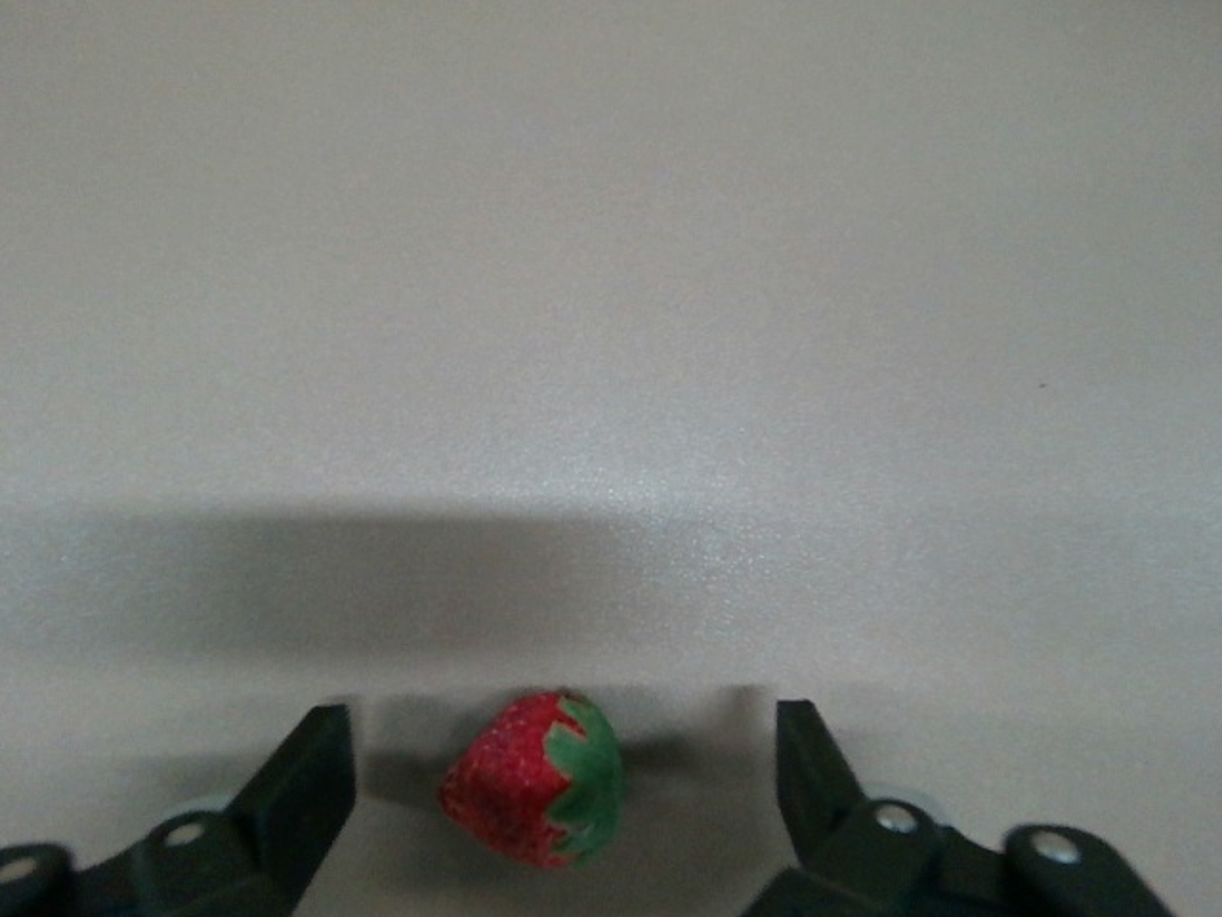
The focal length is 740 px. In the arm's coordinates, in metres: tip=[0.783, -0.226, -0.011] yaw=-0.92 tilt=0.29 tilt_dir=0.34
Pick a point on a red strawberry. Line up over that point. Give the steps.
Red strawberry: pixel (537, 784)
Spot straight below the gripper: (567, 730)
Gap right in the picture ≈ -0.006 m
Gap up in the picture ≈ -0.004 m
Picture right, in the arm's axes = (cos(yaw), sin(yaw)) = (cos(-0.92), sin(-0.92)) = (0.606, -0.796)
Picture up, in the arm's axes = (-sin(yaw), cos(yaw)) = (0.796, 0.606)
Move = gap right · picture right + gap up · picture up = -0.006 · (0.606, -0.796) + (-0.004) · (0.796, 0.606) = (-0.007, 0.002) m
New position = tip + move = (0.783, -0.226) + (-0.007, 0.002) = (0.776, -0.224) m
Length of the move = √((-0.007)² + 0.002²) = 0.007 m
Lined up already (within 0.02 m)? 0.007 < 0.02, so yes
